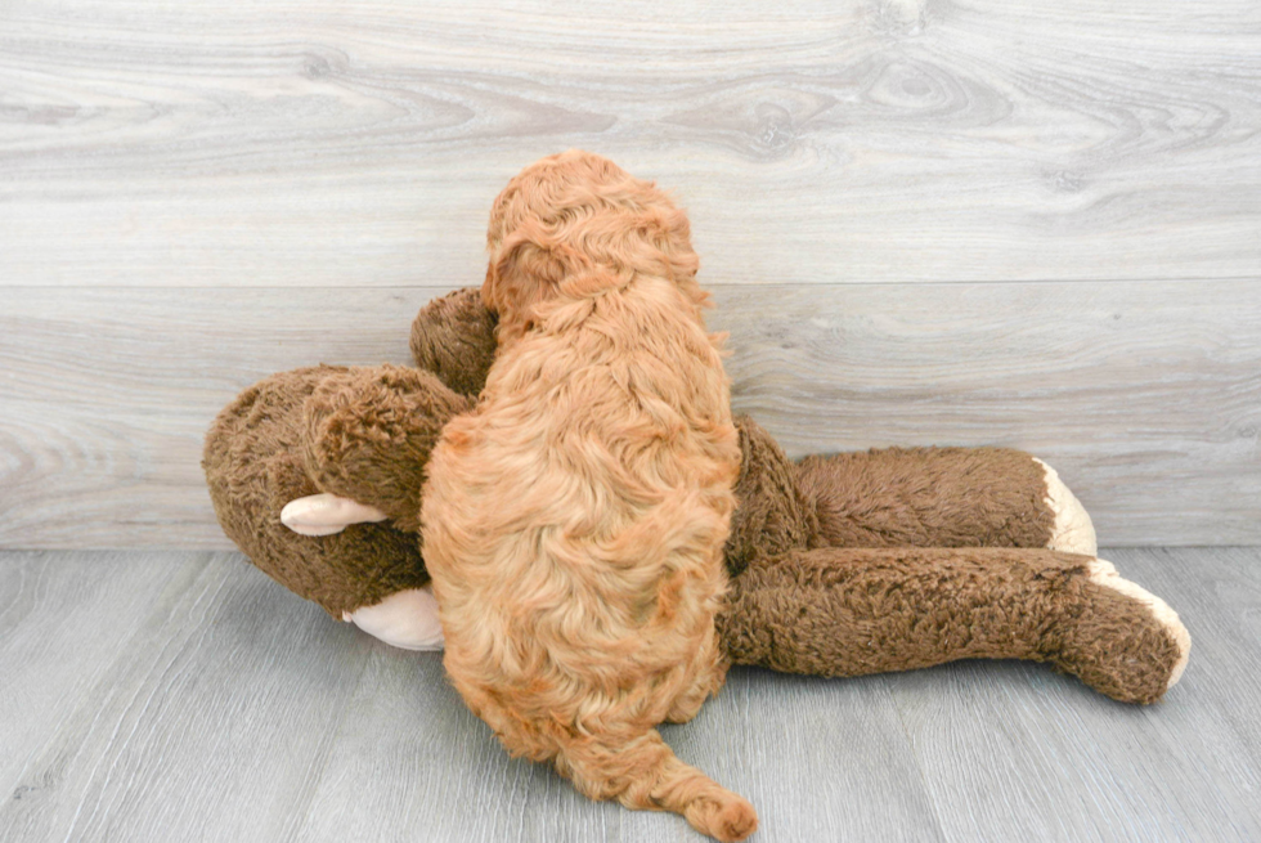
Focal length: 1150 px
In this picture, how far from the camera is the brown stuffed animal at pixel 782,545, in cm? 68.2
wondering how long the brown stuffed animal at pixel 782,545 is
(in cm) 56.0
